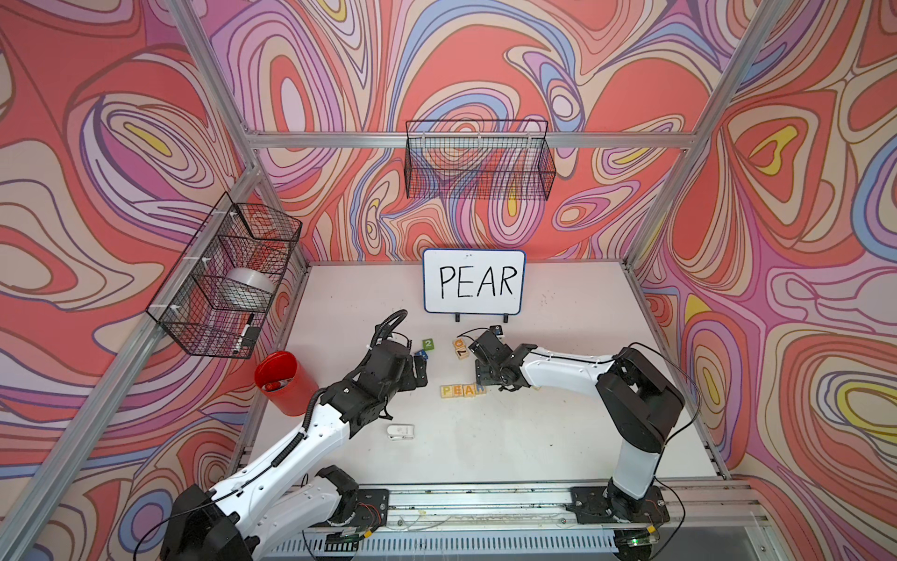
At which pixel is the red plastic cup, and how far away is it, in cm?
(284, 382), 84.7 cm
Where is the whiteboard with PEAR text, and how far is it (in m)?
(457, 281), 1.019 m
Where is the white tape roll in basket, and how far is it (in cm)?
(256, 290), 71.5 cm
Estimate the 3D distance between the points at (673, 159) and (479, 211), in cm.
57.1
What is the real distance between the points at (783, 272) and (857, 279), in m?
0.125
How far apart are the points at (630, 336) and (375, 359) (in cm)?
80.4
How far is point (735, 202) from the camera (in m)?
0.802
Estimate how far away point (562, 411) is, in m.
0.898
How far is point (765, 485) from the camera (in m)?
0.733
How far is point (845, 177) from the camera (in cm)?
57.8
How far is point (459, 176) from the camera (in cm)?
102.3
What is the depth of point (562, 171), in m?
1.014
